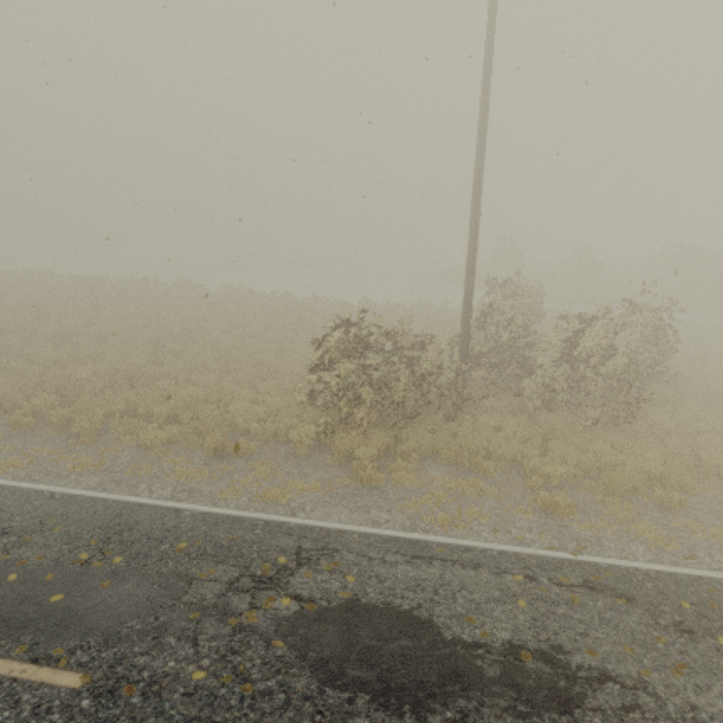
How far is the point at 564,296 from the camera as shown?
31302 mm

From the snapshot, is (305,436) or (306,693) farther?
(305,436)

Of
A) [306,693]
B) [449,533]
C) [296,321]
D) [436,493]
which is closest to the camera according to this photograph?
[306,693]

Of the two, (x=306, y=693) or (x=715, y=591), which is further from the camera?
(x=715, y=591)

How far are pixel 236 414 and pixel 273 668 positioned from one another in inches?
310

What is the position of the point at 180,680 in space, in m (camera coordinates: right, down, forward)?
(-1.98, 3.52, 5.76)

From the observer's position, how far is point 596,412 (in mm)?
13360

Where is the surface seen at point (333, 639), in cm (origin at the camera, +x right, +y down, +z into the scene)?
(-33, 340, 629)

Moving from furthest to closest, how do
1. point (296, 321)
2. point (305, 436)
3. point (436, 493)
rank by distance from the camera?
1. point (296, 321)
2. point (305, 436)
3. point (436, 493)

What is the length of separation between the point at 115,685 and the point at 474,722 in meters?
3.88

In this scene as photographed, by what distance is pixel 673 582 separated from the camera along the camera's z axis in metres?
7.34

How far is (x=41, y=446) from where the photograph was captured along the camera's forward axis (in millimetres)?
11902

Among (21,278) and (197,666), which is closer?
(197,666)

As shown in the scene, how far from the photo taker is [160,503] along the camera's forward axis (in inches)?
371

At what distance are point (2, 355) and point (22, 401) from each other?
423cm

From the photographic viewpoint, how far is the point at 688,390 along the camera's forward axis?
15.0 meters

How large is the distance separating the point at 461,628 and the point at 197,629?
3277mm

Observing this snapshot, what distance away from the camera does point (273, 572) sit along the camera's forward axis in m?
7.55

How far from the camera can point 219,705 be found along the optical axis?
5.44 meters

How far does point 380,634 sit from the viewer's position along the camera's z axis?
250 inches
